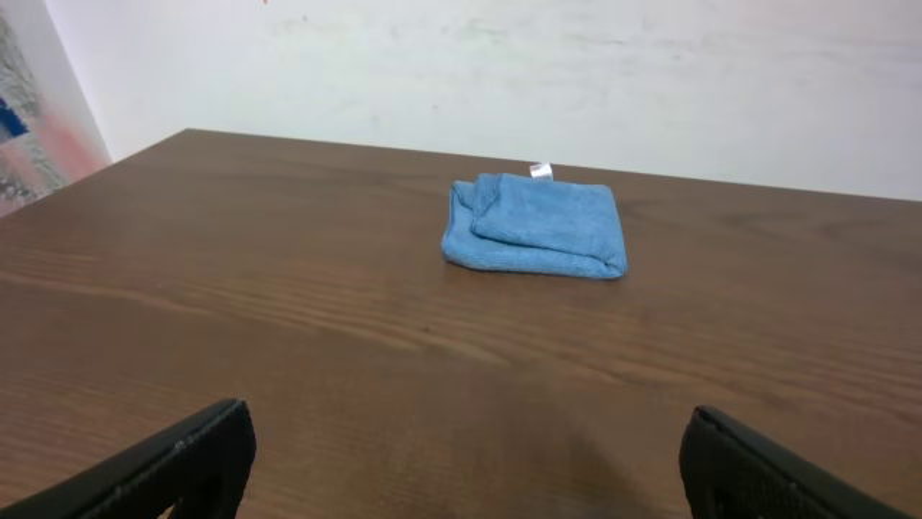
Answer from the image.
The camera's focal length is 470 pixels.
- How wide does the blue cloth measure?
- roughly 15.5cm
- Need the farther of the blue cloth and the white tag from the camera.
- the white tag
